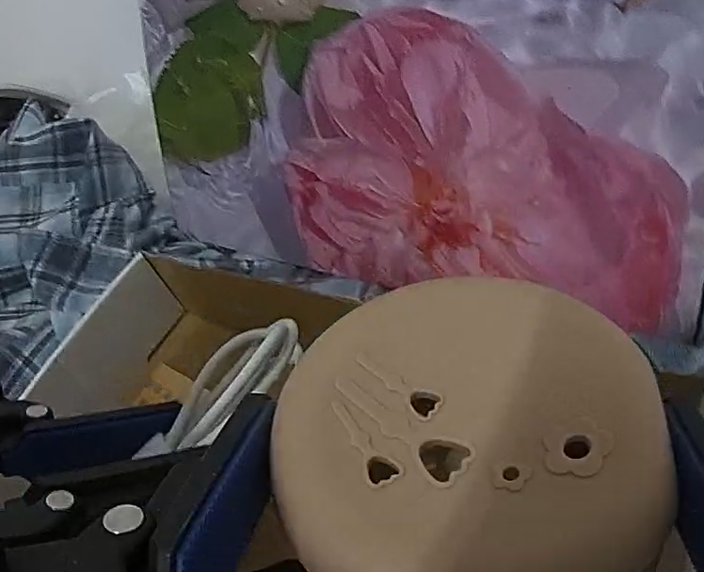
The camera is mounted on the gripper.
Q: How much distance separates the camera from the surface at x=166, y=149? No need to be exact. Answer in a sentence.
A: Its depth is about 32 centimetres.
Q: Work out how far the surface at x=392, y=280 is from the camera's viewpoint. No need to be exact. Answer in a sentence.
A: That's 25 centimetres.
Q: Is the separation between the surface at x=167, y=121 and the camera under 10 centimetres? Write 1 for yes and 0 for no.
A: 0
